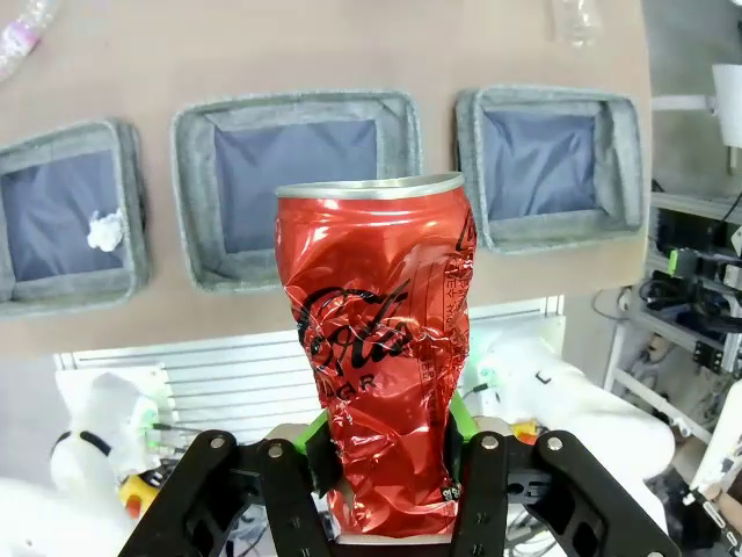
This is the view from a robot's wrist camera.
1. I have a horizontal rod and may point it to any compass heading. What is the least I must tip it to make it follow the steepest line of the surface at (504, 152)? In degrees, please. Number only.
2
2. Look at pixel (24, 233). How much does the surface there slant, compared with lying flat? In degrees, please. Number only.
1
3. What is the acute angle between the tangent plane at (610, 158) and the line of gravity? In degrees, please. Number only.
5
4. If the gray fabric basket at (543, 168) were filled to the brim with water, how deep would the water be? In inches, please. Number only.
3
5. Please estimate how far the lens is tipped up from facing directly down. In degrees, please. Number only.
20
